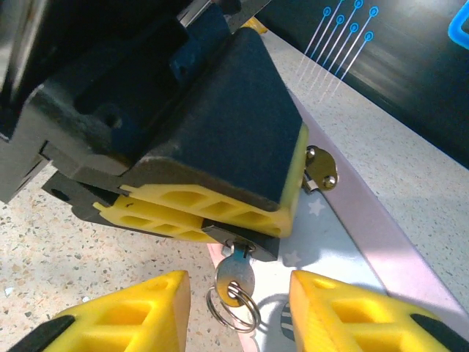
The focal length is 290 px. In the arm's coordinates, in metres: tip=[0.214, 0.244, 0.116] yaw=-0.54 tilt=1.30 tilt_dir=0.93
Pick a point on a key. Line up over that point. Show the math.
Key: pixel (234, 273)
Going straight down, the gripper lands at: (239, 286)
Offset right in the image ~ -0.002 m
Offset up in the image ~ 0.003 m
Image right, in the arm's axes = (cos(yaw), sin(yaw)) = (cos(-0.54), sin(-0.54)) = (0.858, -0.514)
Image up, in the arm's axes = (-sin(yaw), cos(yaw)) = (0.514, 0.858)
Move = offset right * image right + offset up * image up = -0.002 * (0.858, -0.514) + 0.003 * (0.514, 0.858) = (0.000, 0.004) m
New position = tip + move = (0.214, 0.244) + (0.000, 0.004) = (0.214, 0.248) m
Distance to move = sqrt(0.000**2 + 0.004**2) = 0.004 m
Lined up to begin with (within 0.02 m)? 0.004 < 0.02, so yes
